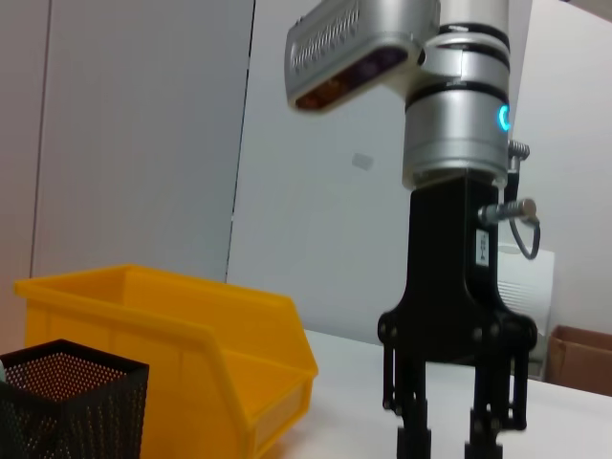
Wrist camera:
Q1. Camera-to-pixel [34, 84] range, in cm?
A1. 53.3 cm

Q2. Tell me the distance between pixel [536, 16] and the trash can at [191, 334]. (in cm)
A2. 288.1 cm

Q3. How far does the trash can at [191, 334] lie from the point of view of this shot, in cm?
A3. 40.5 cm

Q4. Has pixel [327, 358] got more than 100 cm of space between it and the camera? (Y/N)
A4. N

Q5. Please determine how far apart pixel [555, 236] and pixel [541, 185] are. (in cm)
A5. 25.9 cm

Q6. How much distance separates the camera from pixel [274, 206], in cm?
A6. 90.9 cm

